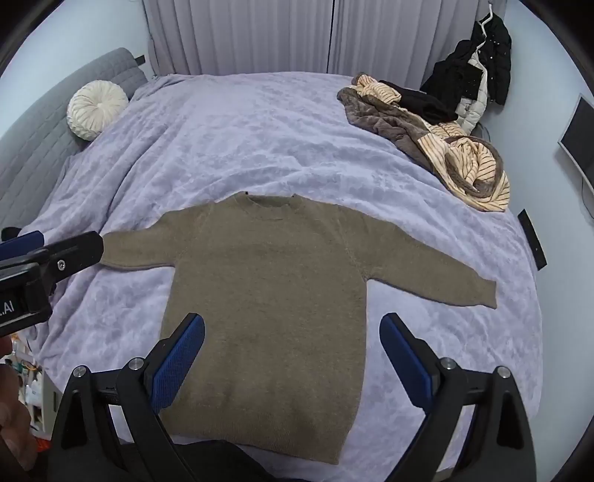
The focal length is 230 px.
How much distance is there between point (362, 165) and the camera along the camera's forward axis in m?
0.613

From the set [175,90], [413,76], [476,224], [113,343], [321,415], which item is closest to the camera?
[321,415]

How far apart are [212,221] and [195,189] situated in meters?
0.143

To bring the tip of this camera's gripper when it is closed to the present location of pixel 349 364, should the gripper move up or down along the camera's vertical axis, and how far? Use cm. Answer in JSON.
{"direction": "down", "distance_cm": 15.8}

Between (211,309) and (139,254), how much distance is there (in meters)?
0.245

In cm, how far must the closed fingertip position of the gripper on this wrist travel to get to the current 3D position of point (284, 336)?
28.3

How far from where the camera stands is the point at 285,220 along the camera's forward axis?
51.2cm

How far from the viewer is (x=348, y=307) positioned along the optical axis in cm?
41.7

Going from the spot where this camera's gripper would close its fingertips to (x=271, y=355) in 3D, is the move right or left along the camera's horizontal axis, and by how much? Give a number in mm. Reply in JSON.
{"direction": "left", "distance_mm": 35}

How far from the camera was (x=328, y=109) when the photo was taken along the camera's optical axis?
2.585ft

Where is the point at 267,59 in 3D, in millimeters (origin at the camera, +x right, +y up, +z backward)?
(-172, 1379, -1195)

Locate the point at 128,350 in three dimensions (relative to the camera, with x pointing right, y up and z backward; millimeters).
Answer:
(-344, -206, -361)

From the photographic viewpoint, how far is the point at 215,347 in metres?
0.374

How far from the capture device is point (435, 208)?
52.5cm

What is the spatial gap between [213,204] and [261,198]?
0.431 feet

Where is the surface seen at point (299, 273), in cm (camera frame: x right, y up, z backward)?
(1.5, -4.1, -45.6)

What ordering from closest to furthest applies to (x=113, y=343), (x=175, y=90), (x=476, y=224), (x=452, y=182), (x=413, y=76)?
(x=113, y=343) < (x=476, y=224) < (x=452, y=182) < (x=175, y=90) < (x=413, y=76)

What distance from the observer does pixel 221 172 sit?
23.80 inches

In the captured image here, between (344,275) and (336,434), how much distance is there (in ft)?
1.008

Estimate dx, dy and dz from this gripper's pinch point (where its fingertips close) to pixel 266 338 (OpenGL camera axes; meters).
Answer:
(-0.046, -0.116, -0.258)

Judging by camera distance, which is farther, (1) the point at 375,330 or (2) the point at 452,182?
(2) the point at 452,182

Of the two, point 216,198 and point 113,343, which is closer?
point 113,343

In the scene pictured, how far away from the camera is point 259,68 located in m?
1.258

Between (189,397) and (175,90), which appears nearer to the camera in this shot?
(189,397)

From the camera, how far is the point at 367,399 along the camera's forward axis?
323 millimetres

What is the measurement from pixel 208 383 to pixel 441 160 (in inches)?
32.40

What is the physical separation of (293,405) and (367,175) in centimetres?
57.7
